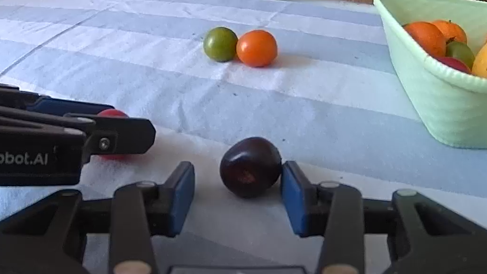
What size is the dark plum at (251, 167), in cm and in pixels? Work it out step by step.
Actual span ≈ 2.5 cm
Edge pixels: (230, 147), (271, 187)
Span in the image = √((271 − 230)² + (187 − 147)²) = 57 px
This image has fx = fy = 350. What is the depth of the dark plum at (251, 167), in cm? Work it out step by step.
Distance = focal length × actual span ÷ span in the image = 350 × 2.5 ÷ 57 = 15.4 cm
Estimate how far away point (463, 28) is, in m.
0.28
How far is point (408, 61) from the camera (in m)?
0.20
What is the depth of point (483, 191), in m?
0.15
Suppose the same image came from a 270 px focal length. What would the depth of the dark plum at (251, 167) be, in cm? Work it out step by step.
Distance = focal length × actual span ÷ span in the image = 270 × 2.5 ÷ 57 = 11.8 cm
